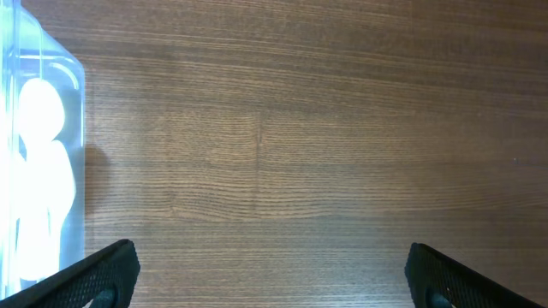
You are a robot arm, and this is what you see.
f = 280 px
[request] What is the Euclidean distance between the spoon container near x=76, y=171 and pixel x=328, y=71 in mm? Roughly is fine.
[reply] 243 millimeters
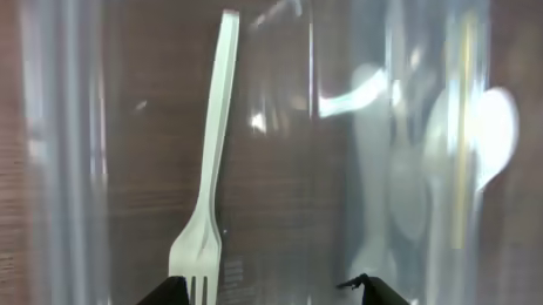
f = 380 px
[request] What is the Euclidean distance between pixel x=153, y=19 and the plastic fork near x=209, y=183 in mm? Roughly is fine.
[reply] 88 millimeters
